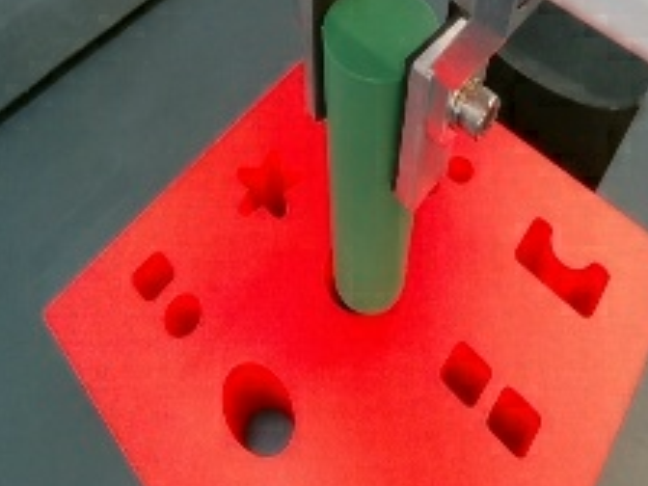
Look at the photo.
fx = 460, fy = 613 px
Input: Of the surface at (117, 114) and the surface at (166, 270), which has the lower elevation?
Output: The surface at (117, 114)
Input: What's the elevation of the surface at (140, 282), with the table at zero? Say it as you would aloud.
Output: Forty-four millimetres
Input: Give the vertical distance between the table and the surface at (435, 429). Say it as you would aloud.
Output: Forty-nine millimetres
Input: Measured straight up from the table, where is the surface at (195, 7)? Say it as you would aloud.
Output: Zero millimetres
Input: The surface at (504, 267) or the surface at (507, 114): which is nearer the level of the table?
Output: The surface at (507, 114)
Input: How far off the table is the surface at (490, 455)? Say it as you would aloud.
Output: Fifty millimetres
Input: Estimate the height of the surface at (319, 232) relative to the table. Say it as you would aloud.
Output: Forty-nine millimetres
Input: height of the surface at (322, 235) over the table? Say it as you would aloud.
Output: Forty-nine millimetres
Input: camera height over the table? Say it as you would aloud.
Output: Two hundred forty-six millimetres
